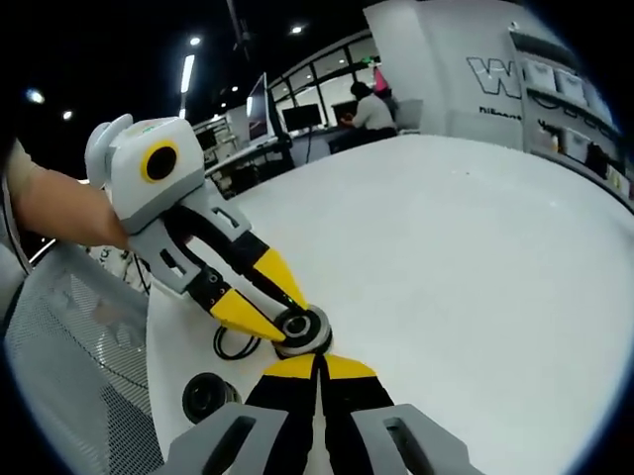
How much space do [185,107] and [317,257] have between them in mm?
4801

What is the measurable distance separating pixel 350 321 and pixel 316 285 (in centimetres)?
5.3

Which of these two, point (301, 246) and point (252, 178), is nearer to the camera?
point (301, 246)

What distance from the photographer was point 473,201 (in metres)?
0.25

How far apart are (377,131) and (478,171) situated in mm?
1665

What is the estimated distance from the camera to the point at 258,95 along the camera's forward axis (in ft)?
1.91

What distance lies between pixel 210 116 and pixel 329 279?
5366 mm

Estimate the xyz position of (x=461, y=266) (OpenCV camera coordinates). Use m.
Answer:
(0.132, 0.015, 0.165)

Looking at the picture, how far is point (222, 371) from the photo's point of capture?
13.3 centimetres

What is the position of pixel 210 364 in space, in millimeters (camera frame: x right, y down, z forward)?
(-91, 96, 139)

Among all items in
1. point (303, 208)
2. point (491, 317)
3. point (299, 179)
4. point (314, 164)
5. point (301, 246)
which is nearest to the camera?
point (491, 317)

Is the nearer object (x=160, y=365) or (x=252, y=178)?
(x=160, y=365)

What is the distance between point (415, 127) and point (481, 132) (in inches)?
52.12

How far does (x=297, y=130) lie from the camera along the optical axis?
2294 mm

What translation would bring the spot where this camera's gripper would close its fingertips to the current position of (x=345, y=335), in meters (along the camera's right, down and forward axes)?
(0.014, 0.000, 0.017)

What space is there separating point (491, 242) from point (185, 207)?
296 millimetres

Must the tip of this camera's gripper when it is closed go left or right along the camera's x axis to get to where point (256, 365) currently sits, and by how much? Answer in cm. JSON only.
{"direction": "left", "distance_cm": 5.2}

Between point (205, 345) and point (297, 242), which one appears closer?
point (205, 345)

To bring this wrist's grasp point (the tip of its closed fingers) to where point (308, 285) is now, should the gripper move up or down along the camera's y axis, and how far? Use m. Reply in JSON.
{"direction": "up", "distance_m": 0.029}

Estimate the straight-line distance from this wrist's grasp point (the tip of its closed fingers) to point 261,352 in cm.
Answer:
5.5

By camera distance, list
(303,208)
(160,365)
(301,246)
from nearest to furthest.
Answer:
(160,365)
(301,246)
(303,208)

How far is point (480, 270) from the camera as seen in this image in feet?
0.50

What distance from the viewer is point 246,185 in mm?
3121

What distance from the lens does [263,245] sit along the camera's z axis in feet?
0.47

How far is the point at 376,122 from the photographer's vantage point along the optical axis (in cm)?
166.8

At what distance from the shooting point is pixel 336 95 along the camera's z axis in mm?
3018

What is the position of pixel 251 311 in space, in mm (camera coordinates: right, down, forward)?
(-42, 37, 120)
